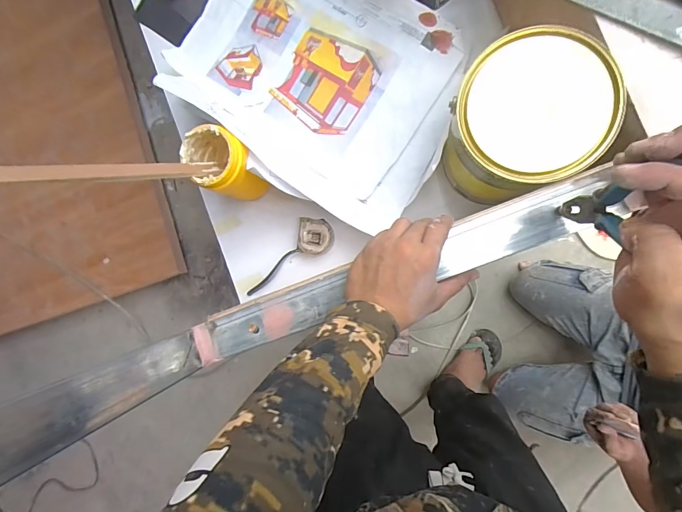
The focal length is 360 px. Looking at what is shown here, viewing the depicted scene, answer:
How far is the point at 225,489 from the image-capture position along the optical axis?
0.209 m

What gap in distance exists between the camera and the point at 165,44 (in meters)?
0.665

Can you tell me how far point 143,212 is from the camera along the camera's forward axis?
1279 millimetres

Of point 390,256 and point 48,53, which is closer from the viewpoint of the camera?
point 390,256

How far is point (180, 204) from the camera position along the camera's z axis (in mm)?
1269

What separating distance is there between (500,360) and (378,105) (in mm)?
907

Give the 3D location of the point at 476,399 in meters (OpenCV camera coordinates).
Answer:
(0.295, 0.311, 0.780)

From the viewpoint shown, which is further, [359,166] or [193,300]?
[193,300]

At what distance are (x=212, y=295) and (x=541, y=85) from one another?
1.152 m

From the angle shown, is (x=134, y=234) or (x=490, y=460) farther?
(x=134, y=234)

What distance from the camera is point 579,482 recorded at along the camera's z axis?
3.490 ft

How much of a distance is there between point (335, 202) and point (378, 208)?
7.0cm

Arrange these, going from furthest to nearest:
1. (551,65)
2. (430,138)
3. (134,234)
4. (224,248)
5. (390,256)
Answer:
(134,234)
(224,248)
(430,138)
(551,65)
(390,256)

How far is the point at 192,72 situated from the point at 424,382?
107.2 cm

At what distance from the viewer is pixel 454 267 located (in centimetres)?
39.0

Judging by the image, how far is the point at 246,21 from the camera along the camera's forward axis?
586mm

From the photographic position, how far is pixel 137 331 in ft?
4.310

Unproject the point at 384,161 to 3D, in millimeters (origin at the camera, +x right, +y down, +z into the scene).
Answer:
(69, -149, 566)

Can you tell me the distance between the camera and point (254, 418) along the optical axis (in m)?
0.256

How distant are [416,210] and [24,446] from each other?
502mm

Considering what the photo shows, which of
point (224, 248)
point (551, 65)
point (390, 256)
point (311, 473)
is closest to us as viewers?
point (311, 473)

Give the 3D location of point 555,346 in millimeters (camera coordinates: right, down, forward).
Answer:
(642, 271, 1078)

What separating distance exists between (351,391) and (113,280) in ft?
3.671
